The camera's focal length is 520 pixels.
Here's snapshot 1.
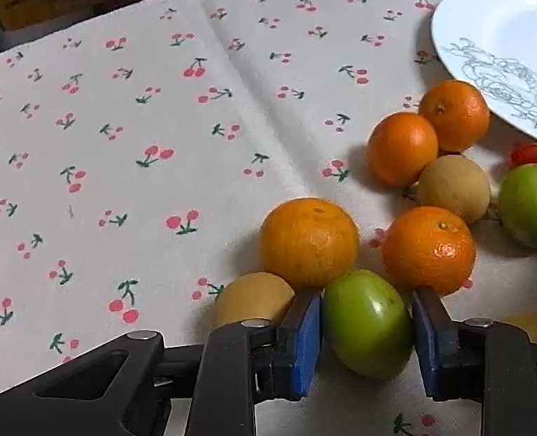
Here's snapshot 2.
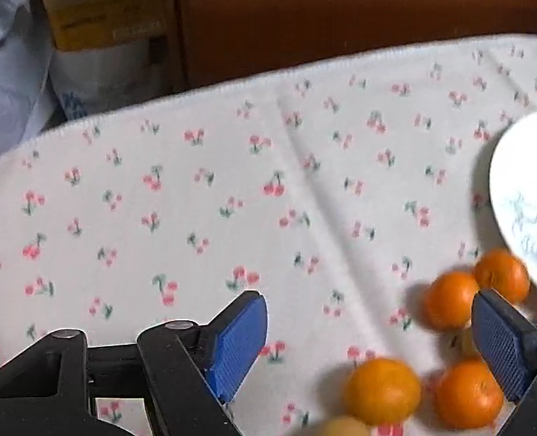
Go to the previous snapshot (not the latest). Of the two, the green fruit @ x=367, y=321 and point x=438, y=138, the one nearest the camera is the green fruit @ x=367, y=321.
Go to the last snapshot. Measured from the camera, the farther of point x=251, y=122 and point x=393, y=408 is point x=251, y=122.
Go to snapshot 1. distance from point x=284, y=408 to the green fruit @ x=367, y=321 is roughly 1.8 inches
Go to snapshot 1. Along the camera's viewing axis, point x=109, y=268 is 7.9 inches out.
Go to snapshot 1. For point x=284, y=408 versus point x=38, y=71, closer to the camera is point x=284, y=408.
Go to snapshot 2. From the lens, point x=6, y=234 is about 11.5 inches away.
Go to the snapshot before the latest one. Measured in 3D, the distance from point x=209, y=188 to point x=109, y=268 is 2.1 inches.
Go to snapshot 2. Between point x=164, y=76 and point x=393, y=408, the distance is 18.6 inches.
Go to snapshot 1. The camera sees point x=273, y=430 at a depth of 6.0 inches.
